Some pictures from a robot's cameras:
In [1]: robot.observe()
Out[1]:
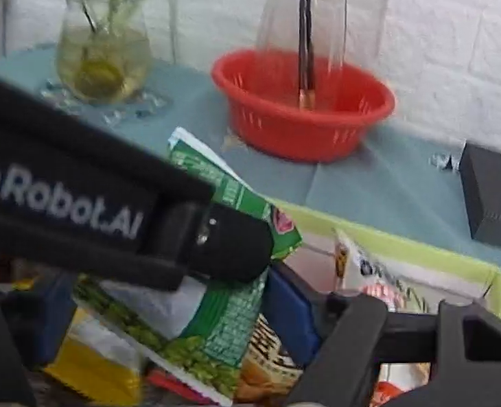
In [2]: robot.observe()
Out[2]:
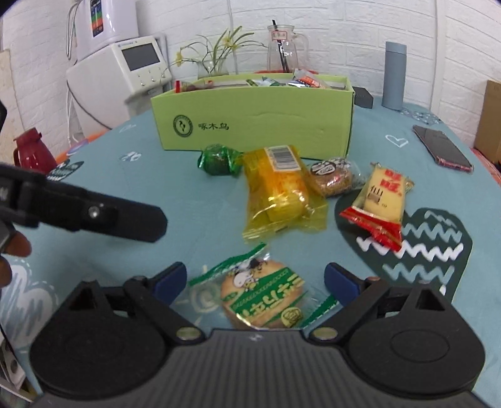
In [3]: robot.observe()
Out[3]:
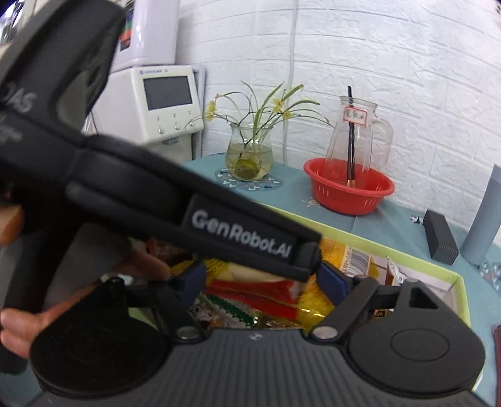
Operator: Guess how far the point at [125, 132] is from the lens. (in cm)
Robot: Relative to the camera, the point at [125, 132] sits at a depth of 57.9 cm.
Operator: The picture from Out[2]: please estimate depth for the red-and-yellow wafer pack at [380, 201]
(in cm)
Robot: The estimated depth of the red-and-yellow wafer pack at [380, 201] from the camera is 18.0 cm.
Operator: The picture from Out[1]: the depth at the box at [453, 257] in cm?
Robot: The camera depth at the box at [453, 257] is 25.0 cm.
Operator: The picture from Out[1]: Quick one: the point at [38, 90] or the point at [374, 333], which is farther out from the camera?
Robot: Comparing the point at [374, 333] with the point at [38, 90], the object at greater depth is the point at [38, 90].
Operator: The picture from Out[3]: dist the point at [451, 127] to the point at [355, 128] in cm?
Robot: The straight-line distance between the point at [451, 127] and the point at [355, 128] is 23.2 cm.
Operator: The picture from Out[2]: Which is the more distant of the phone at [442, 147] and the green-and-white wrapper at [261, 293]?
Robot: Depth comparison of the phone at [442, 147] and the green-and-white wrapper at [261, 293]: the farther is the phone.
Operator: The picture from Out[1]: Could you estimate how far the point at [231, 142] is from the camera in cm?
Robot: The point at [231, 142] has a depth from the camera of 50.6 cm.
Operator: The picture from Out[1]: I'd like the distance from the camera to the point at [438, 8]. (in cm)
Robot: The depth of the point at [438, 8] is 51.0 cm.
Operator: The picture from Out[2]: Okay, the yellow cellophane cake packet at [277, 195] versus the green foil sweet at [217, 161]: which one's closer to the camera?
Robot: Of the yellow cellophane cake packet at [277, 195] and the green foil sweet at [217, 161], the shallower in depth is the yellow cellophane cake packet.
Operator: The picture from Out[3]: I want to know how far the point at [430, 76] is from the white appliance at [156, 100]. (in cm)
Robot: The distance separating the point at [430, 76] and the white appliance at [156, 100] is roughly 67.5 cm.
